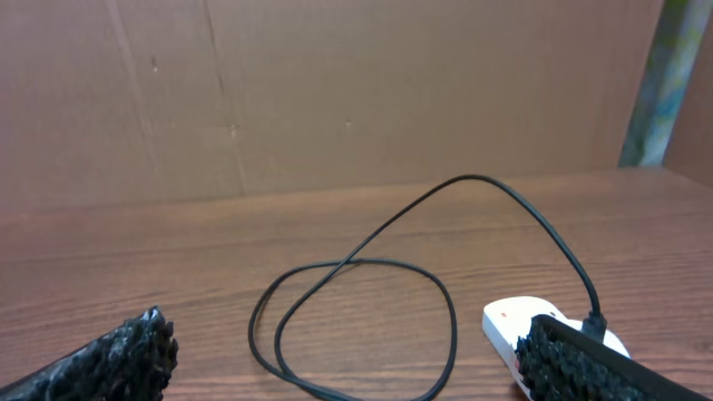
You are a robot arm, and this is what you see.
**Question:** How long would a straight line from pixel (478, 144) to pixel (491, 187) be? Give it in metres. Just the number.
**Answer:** 0.079

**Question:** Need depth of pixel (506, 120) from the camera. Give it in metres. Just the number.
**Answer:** 0.599

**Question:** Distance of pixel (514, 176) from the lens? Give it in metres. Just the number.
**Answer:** 0.630

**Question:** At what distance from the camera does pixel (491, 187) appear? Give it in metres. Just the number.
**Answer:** 0.592

